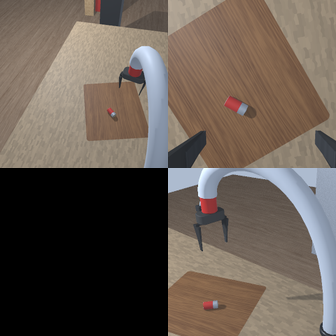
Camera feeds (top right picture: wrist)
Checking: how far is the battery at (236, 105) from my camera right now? 37.8 cm
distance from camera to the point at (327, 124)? 39.9 cm
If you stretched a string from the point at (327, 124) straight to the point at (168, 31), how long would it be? 54.4 cm
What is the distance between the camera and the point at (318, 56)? 38.7 cm
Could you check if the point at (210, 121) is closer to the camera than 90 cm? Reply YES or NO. YES
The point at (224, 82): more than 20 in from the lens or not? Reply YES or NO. NO
